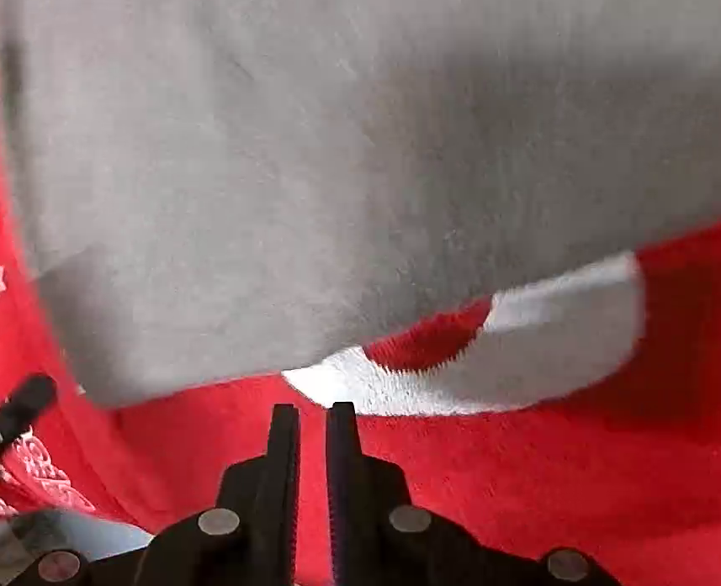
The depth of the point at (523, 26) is 11 cm.
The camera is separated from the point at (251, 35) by 15 cm.
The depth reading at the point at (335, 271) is 17 cm.
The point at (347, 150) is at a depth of 15 cm.
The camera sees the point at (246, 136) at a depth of 17 cm.
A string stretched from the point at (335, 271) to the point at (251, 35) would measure 8 cm.
